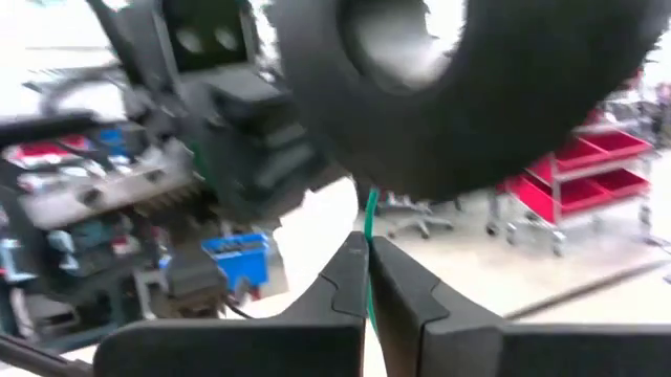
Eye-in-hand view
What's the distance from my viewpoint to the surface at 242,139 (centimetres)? 12.9 centimetres
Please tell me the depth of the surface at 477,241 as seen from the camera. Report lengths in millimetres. 3135 millimetres
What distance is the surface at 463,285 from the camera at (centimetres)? 232.6 centimetres
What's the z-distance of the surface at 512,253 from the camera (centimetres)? 272.3 centimetres
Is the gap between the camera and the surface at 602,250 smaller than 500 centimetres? yes
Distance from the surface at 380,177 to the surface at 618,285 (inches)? 104.4 inches
